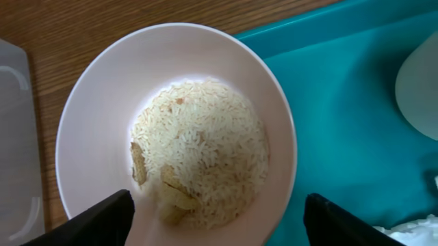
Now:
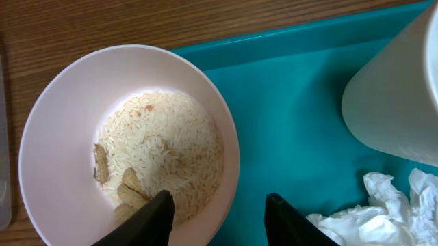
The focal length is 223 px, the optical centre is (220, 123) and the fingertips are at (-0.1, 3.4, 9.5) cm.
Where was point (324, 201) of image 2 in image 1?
[383, 211]
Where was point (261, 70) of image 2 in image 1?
[295, 60]
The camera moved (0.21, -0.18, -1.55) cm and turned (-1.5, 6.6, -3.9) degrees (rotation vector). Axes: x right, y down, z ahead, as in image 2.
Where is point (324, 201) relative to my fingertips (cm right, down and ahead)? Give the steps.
In image 1: (383, 211)
Lens distortion: small
Without the rotation = (383, 211) rotated by (1.5, -6.6, 3.9) degrees = (340, 208)
Parallax in x = 340 − 324 = 16 px
Pixels from centre = 340 − 220 = 120 px
Depth = (focal length × move right − pixels from centre × move ahead) ÷ parallax = (223 × 0.21 − 120 × (-1.55)) ÷ 16 = (46.83 − (-186)) ÷ 16 = 232.83 ÷ 16 = 14.6 cm
Right of the camera = (x − centre x) × depth ÷ focal length = (324 − 220) × 14.6 ÷ 223 = 6.8 cm
Down from the camera = (y − centre y) × depth ÷ focal length = (201 − 123) × 14.6 ÷ 223 = 5.1 cm
Offset = (right, down, depth) − fingertips = (6.8, 5.1, 14.6) − (-0.1, 3.4, 9.5) = (6.9, 1.7, 5.1) cm
Would closing now pinch that exact spot? no
